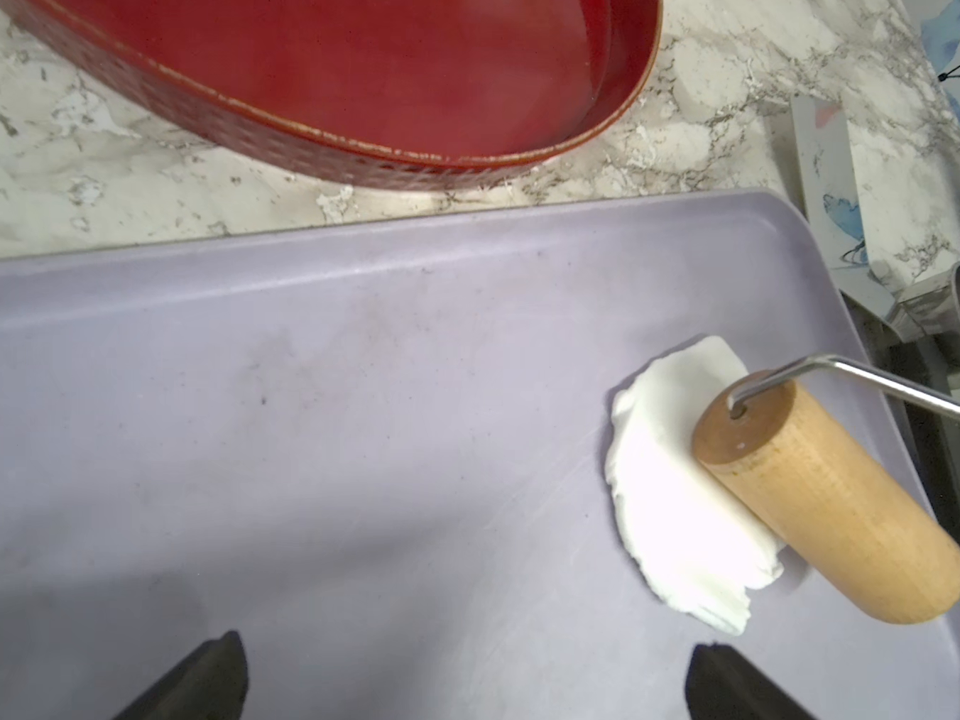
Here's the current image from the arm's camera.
The TCP reaches the tan wooden roller at (782, 455) after a tool-frame translation of 102 millimeters right, 3 millimeters up and 66 millimeters forward.
Relative to where the gripper currently aims, the red tray at (384, 74) lies 29 millimeters left and 107 millimeters up.
Aligning the TCP with the dough at (701, 547) requires a shift to the right.
Measured from the camera, the dough at (701, 547) is 179 millimeters away.
The approach depth from the fingertips to the red tray at (384, 74) is about 142 millimeters.
